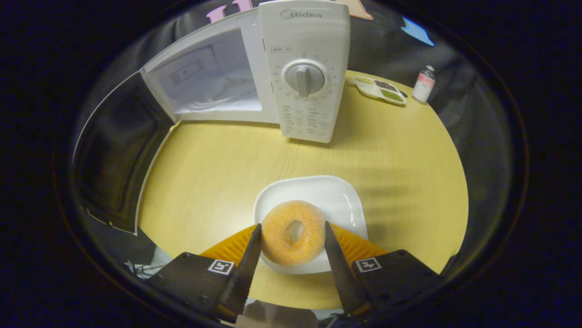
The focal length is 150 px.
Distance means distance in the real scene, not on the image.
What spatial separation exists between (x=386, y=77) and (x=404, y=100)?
0.221m

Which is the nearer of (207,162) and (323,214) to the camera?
(323,214)

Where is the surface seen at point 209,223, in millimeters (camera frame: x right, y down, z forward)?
(-128, 98, 183)

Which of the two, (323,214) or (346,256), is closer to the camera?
(346,256)

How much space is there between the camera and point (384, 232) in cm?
15.2

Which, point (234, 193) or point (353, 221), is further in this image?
point (234, 193)

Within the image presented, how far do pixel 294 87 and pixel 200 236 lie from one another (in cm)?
27.1

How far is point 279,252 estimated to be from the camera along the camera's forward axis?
4.44 inches

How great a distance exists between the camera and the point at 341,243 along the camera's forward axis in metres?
0.099

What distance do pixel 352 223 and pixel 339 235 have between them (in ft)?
0.197

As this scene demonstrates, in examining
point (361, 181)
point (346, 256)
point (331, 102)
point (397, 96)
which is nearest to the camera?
point (346, 256)

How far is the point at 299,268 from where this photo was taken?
140 millimetres

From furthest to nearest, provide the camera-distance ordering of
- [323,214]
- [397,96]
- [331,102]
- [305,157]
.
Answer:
1. [397,96]
2. [305,157]
3. [323,214]
4. [331,102]

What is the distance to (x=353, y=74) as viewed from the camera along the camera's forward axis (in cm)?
38.8

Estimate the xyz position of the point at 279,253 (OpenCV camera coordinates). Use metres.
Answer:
(-0.012, 0.090, 0.112)

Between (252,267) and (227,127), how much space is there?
29.4cm

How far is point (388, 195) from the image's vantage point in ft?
0.583

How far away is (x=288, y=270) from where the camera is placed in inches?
5.47

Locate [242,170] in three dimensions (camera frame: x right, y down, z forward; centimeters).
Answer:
(-8.1, 0.4, 22.6)

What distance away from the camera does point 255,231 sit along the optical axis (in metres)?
0.124

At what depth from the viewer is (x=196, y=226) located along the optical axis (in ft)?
0.593

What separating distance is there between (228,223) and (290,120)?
19.3 cm

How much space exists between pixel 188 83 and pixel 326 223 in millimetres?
506
